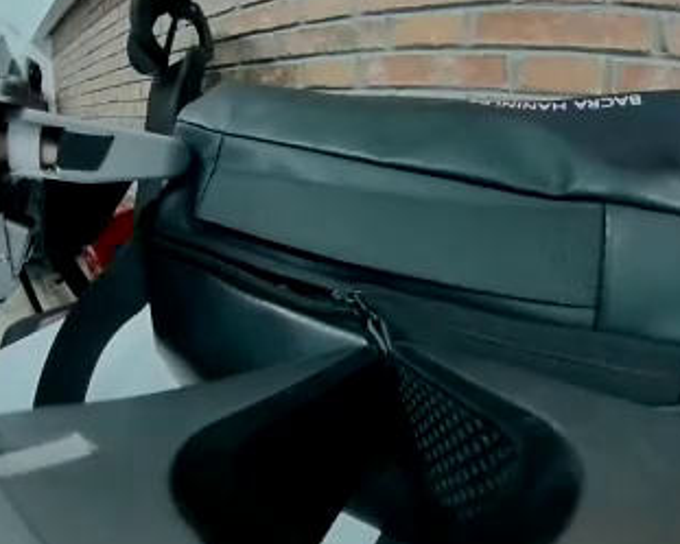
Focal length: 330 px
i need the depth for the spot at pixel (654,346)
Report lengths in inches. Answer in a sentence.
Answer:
The depth of the spot at pixel (654,346) is 3.4 inches.
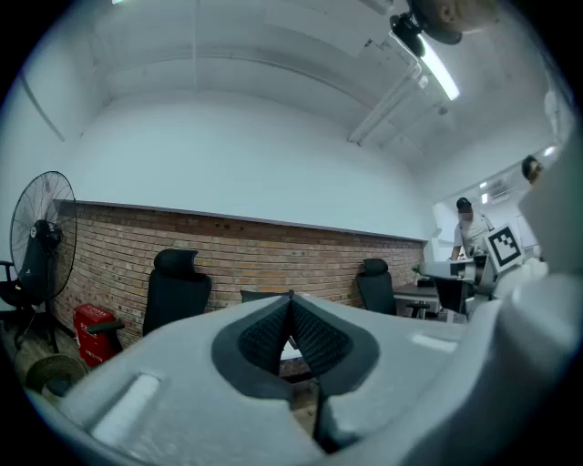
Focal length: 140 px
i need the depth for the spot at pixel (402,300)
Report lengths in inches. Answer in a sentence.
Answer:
The depth of the spot at pixel (402,300) is 46.6 inches.
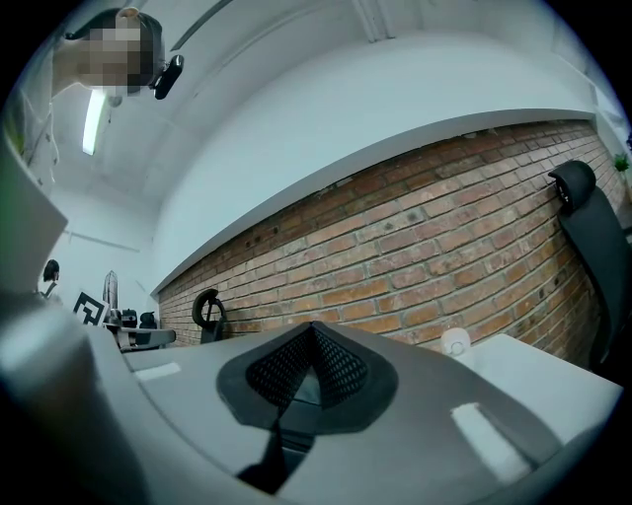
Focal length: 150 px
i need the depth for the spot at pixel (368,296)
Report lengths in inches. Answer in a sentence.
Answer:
The depth of the spot at pixel (368,296) is 17.3 inches.
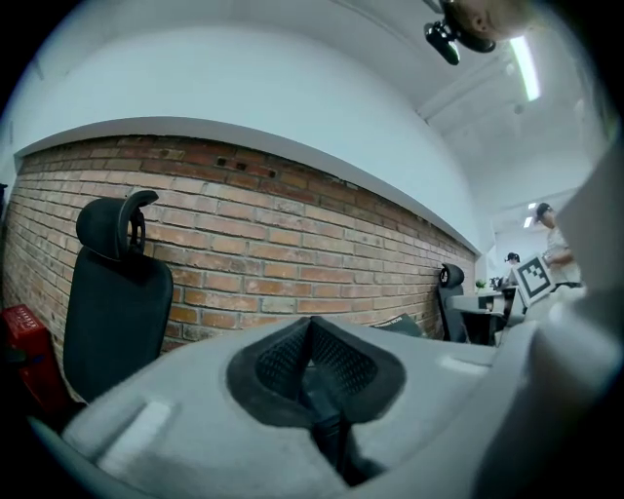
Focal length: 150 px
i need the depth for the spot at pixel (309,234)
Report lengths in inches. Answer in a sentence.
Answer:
The depth of the spot at pixel (309,234) is 21.1 inches.
